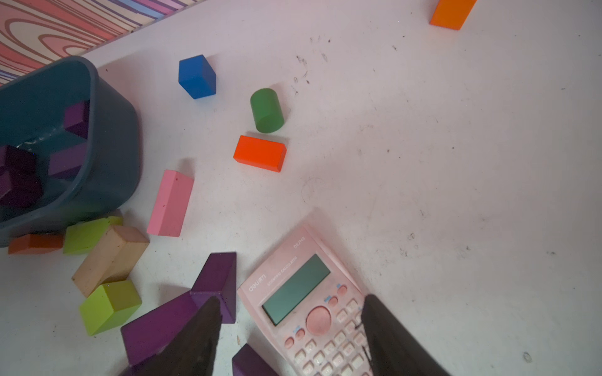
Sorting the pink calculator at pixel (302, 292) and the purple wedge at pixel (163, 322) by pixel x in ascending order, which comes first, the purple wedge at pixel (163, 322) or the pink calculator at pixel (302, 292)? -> the purple wedge
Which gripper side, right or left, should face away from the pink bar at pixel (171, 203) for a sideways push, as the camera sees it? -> right
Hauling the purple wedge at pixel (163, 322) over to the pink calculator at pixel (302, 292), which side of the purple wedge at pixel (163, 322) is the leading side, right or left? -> right
